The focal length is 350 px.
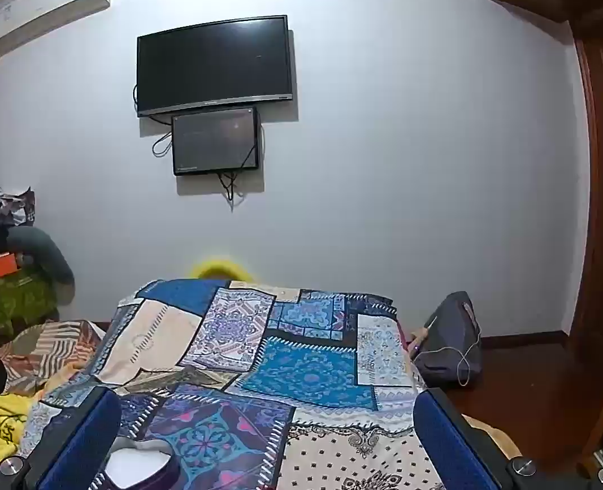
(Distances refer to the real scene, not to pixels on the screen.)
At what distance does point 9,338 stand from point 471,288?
7.708ft

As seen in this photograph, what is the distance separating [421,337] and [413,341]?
0.158 feet

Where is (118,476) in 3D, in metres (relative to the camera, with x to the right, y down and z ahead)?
(-0.206, 0.260, 0.292)

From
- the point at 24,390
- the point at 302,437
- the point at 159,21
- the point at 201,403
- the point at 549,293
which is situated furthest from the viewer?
the point at 549,293

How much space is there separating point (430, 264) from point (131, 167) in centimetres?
153.7

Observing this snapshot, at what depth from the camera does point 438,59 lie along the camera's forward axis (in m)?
1.460

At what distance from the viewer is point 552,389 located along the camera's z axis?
51.29 inches

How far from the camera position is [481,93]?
1.487 meters

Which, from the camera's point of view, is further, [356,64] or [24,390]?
[356,64]

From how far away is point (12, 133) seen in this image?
1.463m

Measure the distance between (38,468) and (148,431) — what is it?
0.433 meters

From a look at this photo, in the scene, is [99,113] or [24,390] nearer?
[24,390]

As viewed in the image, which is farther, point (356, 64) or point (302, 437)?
point (356, 64)

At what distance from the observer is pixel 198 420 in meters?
0.428

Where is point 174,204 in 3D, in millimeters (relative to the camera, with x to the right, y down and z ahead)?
(-594, -202, 1579)

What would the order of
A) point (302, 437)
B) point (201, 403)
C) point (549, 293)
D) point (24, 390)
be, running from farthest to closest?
point (549, 293) > point (24, 390) > point (201, 403) > point (302, 437)

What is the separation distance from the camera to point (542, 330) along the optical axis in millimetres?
1730

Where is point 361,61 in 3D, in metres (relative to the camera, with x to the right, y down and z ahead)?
(0.296, -0.864, 1.466)

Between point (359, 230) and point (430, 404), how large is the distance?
5.037 feet

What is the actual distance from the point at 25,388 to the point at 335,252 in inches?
54.06

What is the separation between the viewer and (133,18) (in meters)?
1.389

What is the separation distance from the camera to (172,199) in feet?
5.159

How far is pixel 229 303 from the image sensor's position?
35.94 inches
